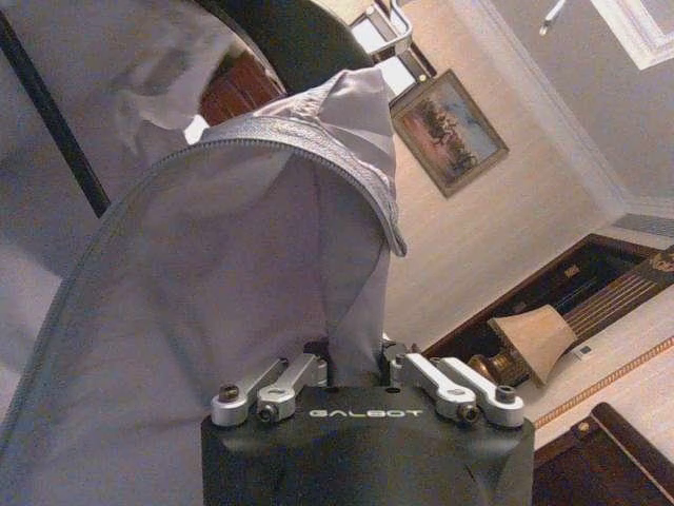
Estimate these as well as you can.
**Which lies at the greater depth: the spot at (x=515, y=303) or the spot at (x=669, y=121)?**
The spot at (x=515, y=303) is more distant.

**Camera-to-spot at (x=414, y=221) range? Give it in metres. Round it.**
Roughly 3.6 m from the viewpoint.

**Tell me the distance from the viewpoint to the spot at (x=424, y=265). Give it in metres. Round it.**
Close to 3.6 m.

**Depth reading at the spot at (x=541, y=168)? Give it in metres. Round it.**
3.4 m.

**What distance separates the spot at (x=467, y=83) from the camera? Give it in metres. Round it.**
3.3 m from the camera.

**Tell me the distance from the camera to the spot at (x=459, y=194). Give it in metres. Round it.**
About 3.5 m.

